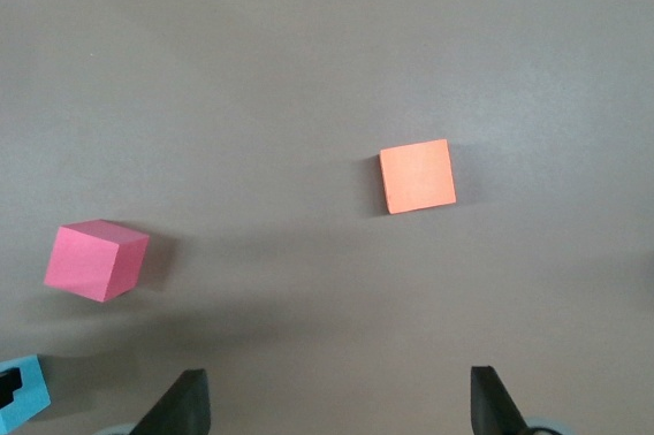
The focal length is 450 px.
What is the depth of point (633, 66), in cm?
45.6
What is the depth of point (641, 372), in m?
0.478
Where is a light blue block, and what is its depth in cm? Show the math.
Location: (31, 398)
Edges: (25, 357), (25, 421)
Size in pixels = 421 - 357 = 64 px
Actual size ~ 6.3 cm
Distance from the camera = focal length * actual size / size in pixels = 450 * 6.3 / 64 = 44.3 cm
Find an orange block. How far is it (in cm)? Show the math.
Location: (416, 169)
Edges: (383, 182), (450, 171)
Size in pixels = sqrt((450 - 383)**2 + (182 - 171)**2) = 68 px
Actual size ~ 6.2 cm
Distance from the camera = focal length * actual size / size in pixels = 450 * 6.2 / 68 = 41.0 cm
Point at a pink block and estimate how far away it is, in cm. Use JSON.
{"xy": [98, 254], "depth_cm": 41.5}
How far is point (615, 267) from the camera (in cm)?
47.0
